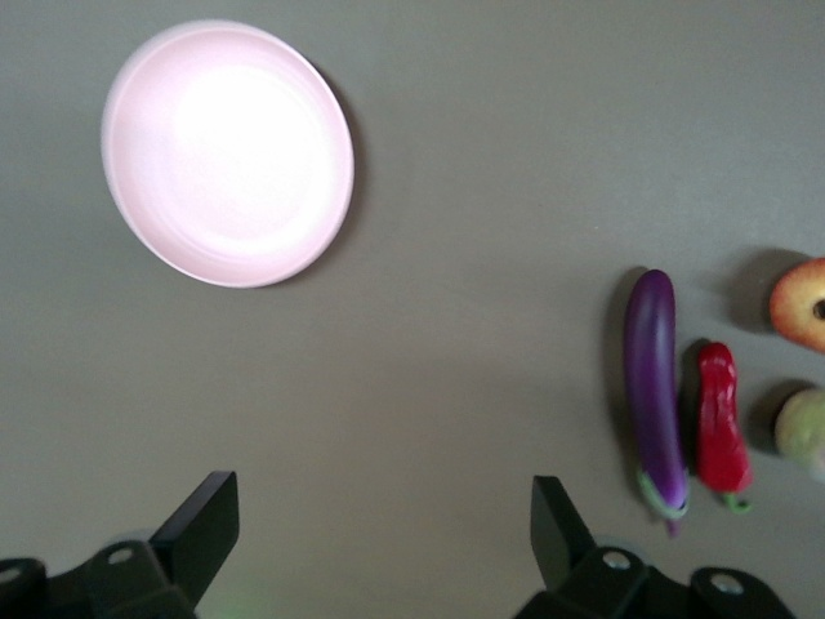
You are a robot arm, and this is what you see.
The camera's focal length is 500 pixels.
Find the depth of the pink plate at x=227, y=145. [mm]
Roughly 404 millimetres.
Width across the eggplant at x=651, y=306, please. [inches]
1.4 inches
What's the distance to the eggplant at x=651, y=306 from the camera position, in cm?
I'd estimate 39.3 centimetres.
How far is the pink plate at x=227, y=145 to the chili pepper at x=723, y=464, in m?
Roughly 0.502 metres.
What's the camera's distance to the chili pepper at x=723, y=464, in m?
Around 0.434 metres.
